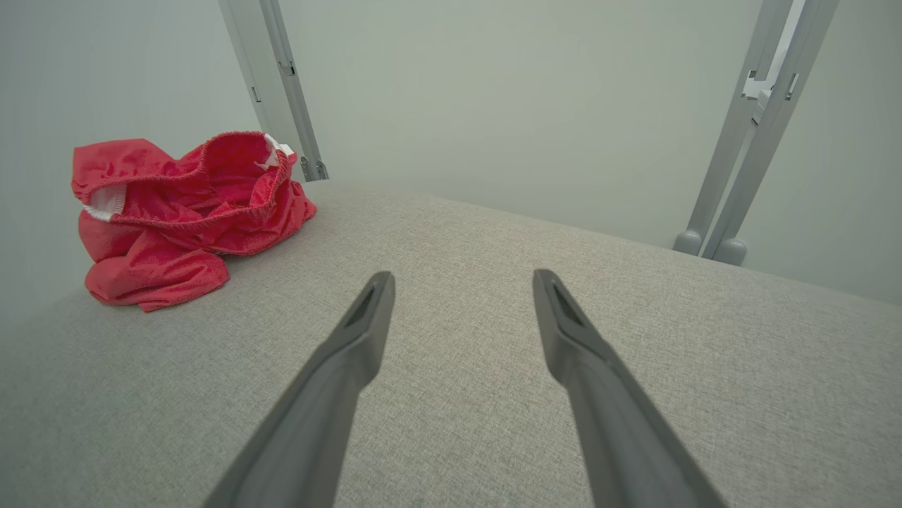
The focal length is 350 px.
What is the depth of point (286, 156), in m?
0.373
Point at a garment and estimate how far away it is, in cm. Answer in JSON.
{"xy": [173, 212], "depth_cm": 33.9}
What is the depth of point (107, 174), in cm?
30.7
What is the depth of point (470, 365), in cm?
24.5
